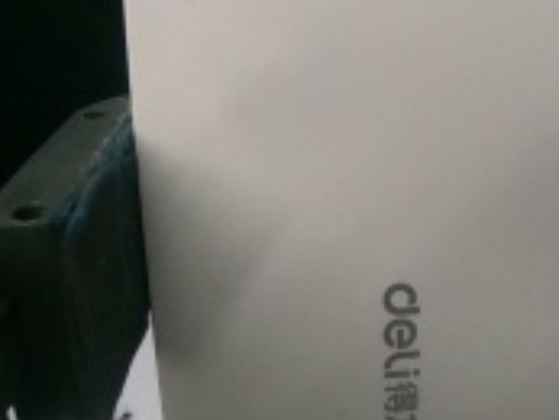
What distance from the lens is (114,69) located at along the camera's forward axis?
173.0 centimetres

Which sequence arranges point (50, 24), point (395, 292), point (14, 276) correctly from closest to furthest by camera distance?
point (14, 276)
point (395, 292)
point (50, 24)

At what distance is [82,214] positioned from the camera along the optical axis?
0.08 m

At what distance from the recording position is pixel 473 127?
9.3 centimetres

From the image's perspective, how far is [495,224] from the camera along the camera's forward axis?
0.10m

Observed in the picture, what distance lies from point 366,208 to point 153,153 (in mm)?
29

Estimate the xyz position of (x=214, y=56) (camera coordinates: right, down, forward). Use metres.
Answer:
(-0.008, -0.020, 0.092)

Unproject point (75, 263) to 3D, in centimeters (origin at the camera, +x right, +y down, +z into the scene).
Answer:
(-2.2, 0.6, 7.8)

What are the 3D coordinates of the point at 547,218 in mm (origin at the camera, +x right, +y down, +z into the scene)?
(38, 1, 95)

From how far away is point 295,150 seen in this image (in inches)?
3.69

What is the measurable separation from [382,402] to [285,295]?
0.02 meters

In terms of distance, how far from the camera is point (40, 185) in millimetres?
84

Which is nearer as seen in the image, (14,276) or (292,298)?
(14,276)

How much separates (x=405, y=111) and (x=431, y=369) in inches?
1.45

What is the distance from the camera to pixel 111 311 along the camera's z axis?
0.287 ft

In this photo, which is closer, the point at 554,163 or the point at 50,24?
the point at 554,163

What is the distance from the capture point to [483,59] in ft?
0.30

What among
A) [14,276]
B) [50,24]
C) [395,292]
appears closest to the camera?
[14,276]

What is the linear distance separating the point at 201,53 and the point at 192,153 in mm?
13

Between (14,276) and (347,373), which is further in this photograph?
(347,373)

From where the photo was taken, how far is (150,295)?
10.1 centimetres
